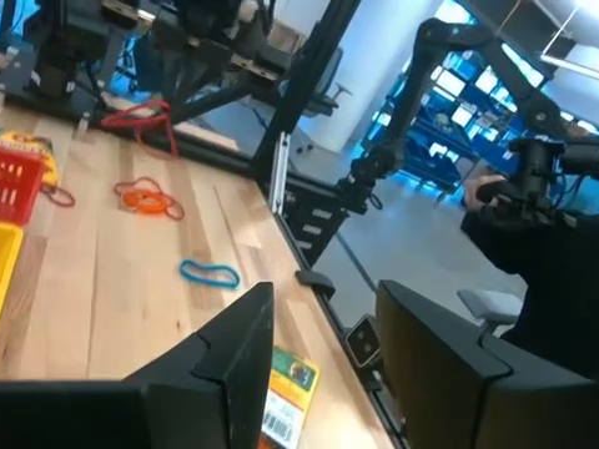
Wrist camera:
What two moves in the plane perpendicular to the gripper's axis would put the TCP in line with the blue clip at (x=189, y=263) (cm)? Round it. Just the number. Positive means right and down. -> (-13, 14)
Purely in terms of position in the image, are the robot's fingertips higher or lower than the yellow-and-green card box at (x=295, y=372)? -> higher
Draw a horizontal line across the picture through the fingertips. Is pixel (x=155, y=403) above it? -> no
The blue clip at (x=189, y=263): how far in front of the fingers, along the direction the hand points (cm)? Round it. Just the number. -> 33
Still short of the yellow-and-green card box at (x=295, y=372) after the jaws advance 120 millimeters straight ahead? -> yes
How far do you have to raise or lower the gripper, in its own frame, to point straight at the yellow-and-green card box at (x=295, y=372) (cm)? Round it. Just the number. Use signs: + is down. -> 21
